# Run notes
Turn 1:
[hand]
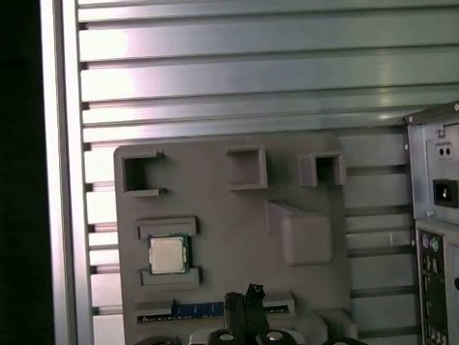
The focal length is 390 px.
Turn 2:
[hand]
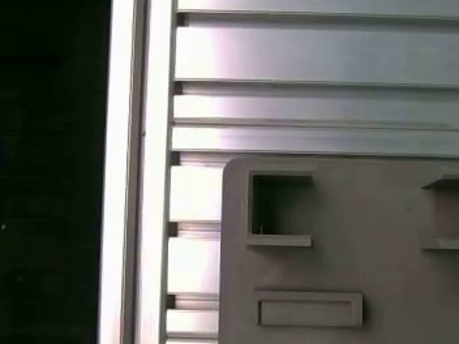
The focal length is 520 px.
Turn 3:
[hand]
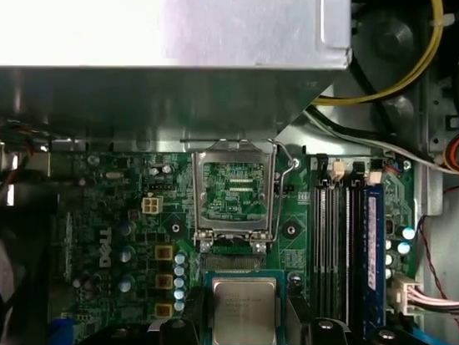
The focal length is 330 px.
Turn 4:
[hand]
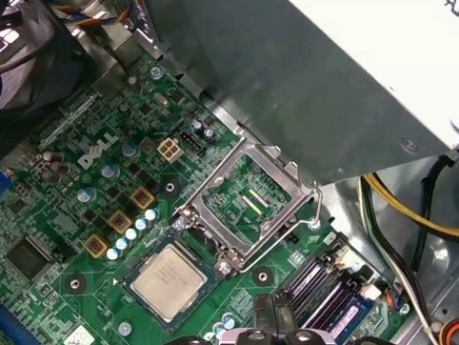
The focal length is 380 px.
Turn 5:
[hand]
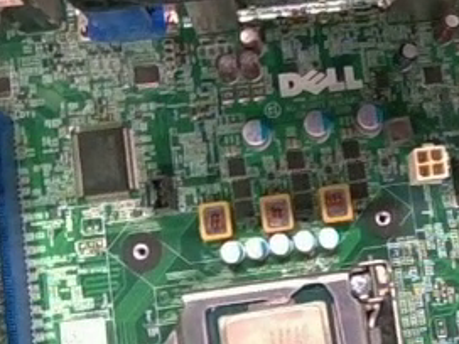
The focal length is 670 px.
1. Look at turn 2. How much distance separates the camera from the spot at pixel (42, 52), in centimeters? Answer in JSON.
{"answer_cm": 125}
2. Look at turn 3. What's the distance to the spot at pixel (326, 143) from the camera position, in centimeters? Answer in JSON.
{"answer_cm": 22}
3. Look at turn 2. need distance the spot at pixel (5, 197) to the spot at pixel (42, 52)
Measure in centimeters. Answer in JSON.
{"answer_cm": 34}
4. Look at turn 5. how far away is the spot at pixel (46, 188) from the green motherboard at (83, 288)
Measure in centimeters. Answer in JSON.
{"answer_cm": 3}
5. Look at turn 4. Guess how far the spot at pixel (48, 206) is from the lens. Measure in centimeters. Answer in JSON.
{"answer_cm": 22}
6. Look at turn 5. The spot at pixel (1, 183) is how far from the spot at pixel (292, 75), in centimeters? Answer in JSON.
{"answer_cm": 9}
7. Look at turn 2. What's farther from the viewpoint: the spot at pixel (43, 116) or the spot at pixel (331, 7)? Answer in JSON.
{"answer": "spot at pixel (43, 116)"}
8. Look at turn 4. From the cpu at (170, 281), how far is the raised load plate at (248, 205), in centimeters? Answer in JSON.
{"answer_cm": 6}
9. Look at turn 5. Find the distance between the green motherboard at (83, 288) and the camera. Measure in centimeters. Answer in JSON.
{"answer_cm": 21}
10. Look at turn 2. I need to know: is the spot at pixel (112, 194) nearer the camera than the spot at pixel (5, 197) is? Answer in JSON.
{"answer": true}
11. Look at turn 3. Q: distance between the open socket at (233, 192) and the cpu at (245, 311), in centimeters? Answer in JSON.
{"answer_cm": 8}
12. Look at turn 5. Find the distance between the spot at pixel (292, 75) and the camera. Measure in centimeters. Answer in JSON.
{"answer_cm": 22}
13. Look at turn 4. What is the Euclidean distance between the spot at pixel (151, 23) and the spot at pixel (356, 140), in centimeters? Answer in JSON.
{"answer_cm": 14}
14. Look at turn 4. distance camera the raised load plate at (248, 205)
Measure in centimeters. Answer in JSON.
{"answer_cm": 23}
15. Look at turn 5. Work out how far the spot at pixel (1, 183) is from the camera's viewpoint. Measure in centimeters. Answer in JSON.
{"answer_cm": 21}
